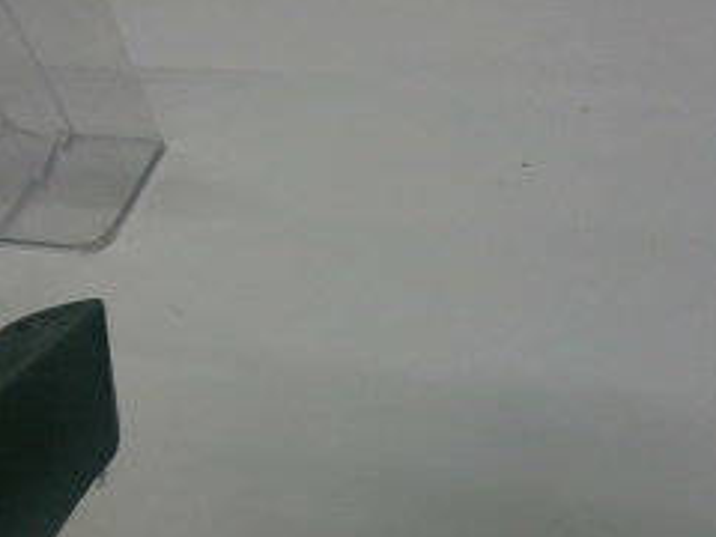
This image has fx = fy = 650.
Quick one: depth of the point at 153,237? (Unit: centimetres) 22.9 cm
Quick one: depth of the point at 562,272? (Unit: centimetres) 19.9 cm
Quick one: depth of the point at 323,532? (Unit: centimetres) 15.5 cm
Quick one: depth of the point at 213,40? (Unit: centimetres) 31.5 cm
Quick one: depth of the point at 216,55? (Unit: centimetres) 30.4 cm
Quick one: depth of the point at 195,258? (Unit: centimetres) 22.0 cm
